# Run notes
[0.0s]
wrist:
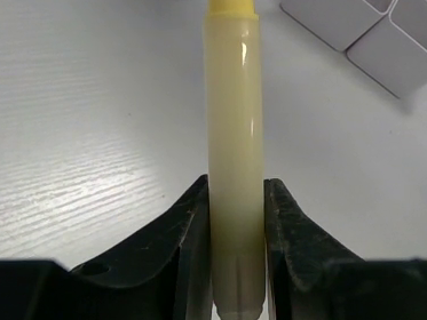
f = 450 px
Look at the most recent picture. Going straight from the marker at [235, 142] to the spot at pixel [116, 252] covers 0.04 m.
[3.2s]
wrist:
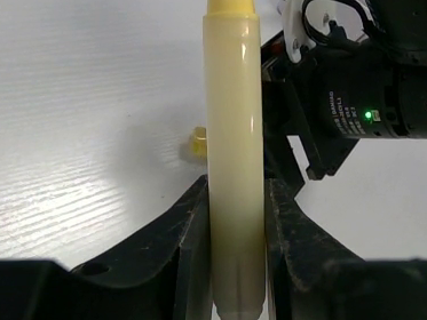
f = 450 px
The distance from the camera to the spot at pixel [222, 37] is 0.11 m.
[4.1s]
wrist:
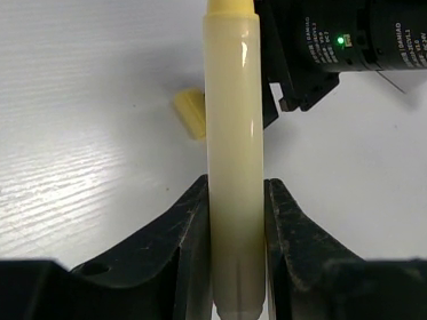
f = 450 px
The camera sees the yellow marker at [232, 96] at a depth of 0.11 m.
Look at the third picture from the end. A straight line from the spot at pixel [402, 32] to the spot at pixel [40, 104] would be 0.35 m long.
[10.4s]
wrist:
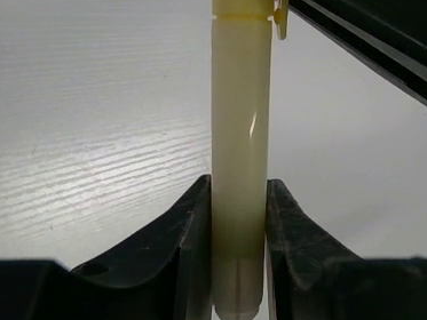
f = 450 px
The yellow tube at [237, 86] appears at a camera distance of 0.11 m.
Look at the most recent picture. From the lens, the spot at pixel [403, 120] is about 0.44 m away.
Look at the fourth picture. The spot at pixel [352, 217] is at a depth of 0.36 m.
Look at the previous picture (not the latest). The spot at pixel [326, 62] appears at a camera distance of 0.27 m.
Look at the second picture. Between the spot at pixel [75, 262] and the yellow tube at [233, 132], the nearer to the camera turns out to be the yellow tube at [233, 132].
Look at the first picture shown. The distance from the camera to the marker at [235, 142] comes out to 0.11 m.
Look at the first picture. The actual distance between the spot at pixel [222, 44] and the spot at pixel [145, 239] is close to 0.05 m.
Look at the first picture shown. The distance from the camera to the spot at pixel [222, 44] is 0.11 m.
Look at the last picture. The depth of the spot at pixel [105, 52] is 0.32 m.
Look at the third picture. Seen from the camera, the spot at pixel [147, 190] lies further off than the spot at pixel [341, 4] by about 0.07 m.
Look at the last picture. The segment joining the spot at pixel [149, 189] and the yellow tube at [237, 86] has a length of 0.20 m.
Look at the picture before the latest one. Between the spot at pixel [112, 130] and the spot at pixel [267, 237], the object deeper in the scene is the spot at pixel [112, 130].
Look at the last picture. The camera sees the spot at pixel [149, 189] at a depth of 0.30 m.
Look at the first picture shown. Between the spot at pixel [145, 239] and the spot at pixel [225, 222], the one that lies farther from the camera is the spot at pixel [225, 222].
